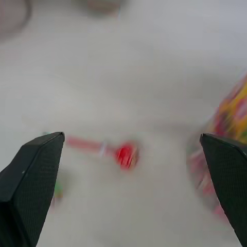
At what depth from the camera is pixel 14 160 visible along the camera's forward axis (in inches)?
2.60

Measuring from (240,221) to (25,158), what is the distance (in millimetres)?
78

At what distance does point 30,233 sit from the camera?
0.211 feet

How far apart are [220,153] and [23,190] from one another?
7.6cm

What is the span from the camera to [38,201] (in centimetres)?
6.8

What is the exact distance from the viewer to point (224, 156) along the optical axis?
83 millimetres

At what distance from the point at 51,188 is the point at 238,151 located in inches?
2.90

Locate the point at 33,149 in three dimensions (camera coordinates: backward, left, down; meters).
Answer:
(-0.071, 0.032, 0.009)

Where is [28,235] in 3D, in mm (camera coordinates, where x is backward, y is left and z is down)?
(-63, 30, 35)

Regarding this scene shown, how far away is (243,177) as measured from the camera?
71 millimetres

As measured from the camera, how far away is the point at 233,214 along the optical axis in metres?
0.076

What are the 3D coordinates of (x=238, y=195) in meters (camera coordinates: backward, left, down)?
(-0.073, -0.041, 0.026)

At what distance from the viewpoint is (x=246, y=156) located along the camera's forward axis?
72 millimetres

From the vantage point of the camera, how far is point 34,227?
67 millimetres

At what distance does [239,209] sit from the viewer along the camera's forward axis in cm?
7.2
